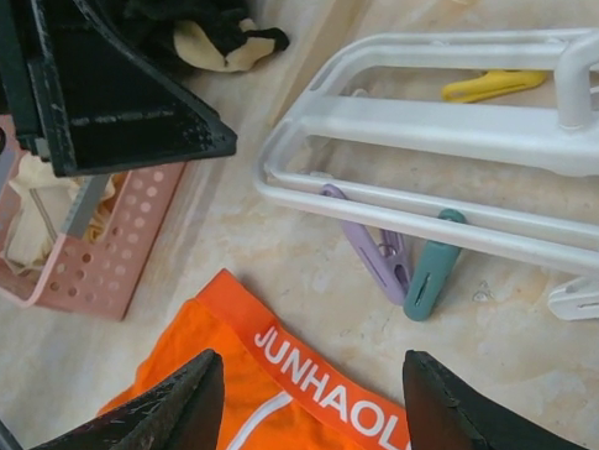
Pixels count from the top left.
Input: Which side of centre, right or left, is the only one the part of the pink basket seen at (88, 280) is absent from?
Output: right
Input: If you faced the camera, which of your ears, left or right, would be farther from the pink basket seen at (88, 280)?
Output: left
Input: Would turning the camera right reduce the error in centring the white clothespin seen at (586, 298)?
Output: yes
